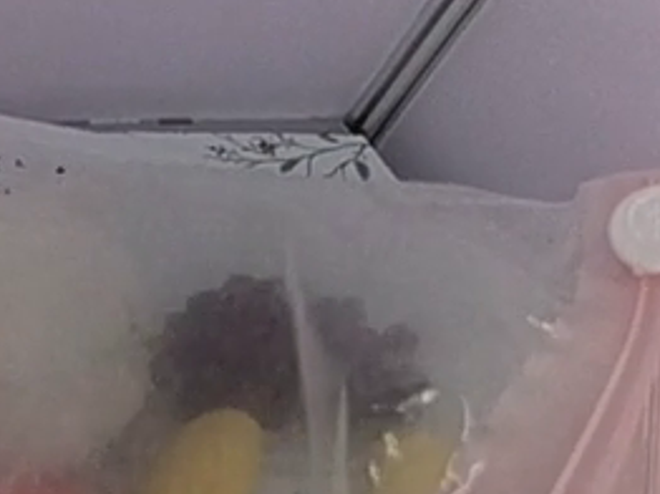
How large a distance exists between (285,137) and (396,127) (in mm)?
146

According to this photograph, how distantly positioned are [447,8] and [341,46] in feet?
0.336

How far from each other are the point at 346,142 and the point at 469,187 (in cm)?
11.7

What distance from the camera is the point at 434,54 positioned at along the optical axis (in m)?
0.762

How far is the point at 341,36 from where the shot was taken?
0.705 meters

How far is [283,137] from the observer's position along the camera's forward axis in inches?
27.50

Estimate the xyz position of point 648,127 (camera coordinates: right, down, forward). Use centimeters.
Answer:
(24.9, -9.8, 64.2)

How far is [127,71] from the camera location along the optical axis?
58.8 centimetres

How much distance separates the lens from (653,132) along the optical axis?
640 millimetres

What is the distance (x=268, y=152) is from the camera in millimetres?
672

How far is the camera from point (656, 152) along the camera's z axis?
64.1 cm

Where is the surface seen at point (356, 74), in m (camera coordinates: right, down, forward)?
(0.023, -0.154, 0.757)

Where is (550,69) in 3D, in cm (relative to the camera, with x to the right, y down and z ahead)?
(18.3, -15.2, 69.8)

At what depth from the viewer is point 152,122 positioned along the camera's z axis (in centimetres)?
64.0

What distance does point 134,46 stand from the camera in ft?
1.885
